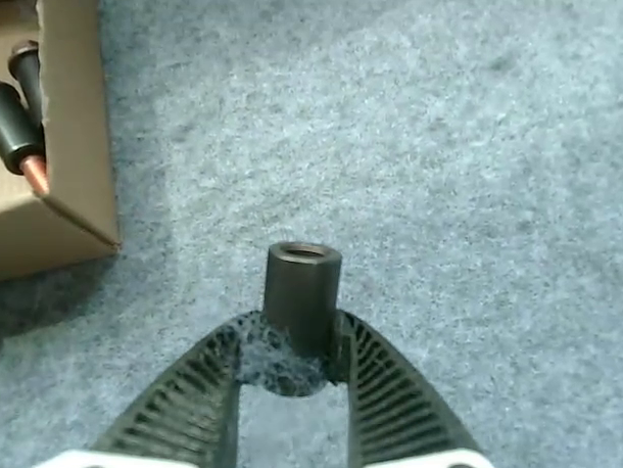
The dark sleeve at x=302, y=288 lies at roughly 10.4 cm from the camera.
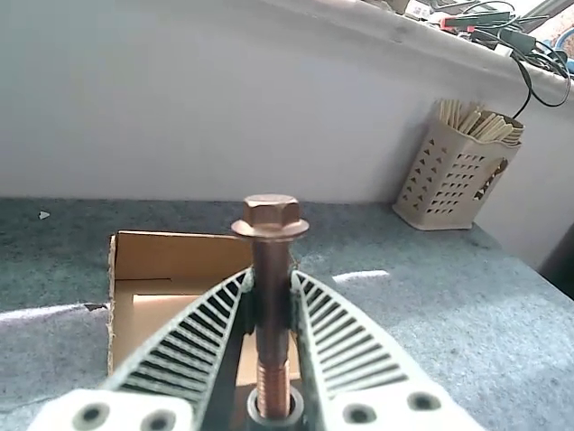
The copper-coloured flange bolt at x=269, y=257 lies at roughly 11.1 cm from the camera.
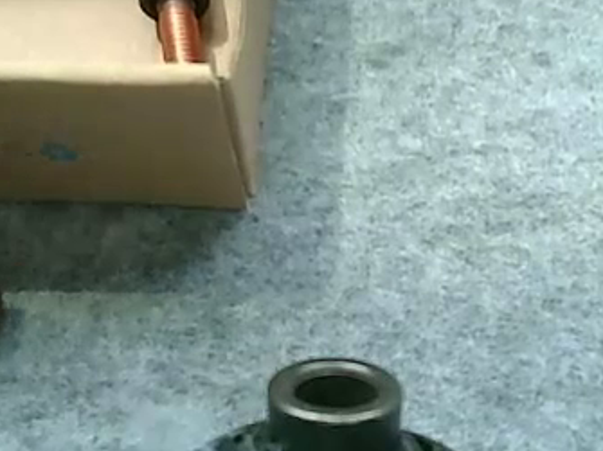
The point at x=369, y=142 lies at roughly 21.0 cm from the camera.
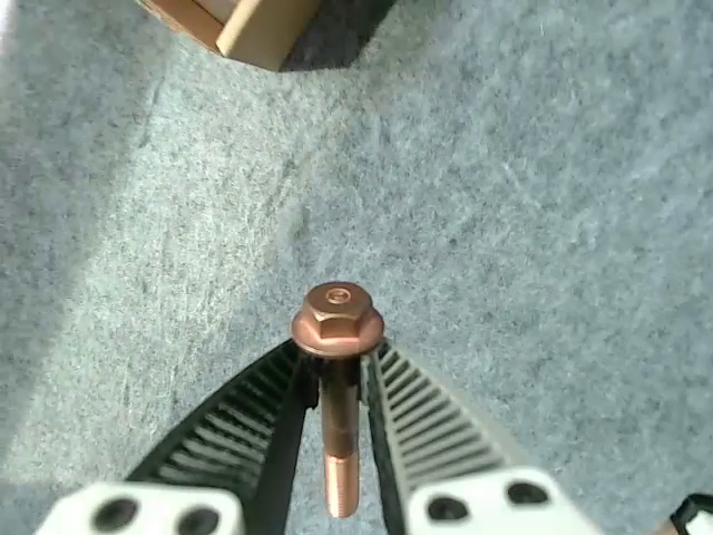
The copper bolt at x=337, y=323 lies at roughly 11.3 cm from the camera.
